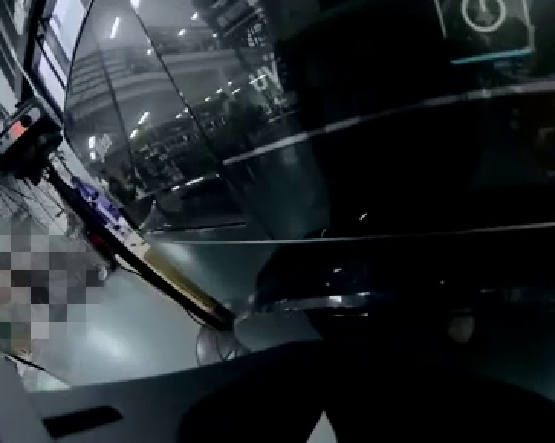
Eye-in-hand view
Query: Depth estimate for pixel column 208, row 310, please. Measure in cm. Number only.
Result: 97.3
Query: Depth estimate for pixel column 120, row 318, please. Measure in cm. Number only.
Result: 173.0
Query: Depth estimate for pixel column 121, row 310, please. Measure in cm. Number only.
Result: 180.6
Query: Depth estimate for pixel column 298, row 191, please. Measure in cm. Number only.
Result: 7.9
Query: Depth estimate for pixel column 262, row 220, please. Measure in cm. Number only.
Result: 10.3
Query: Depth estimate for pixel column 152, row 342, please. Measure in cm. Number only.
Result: 129.2
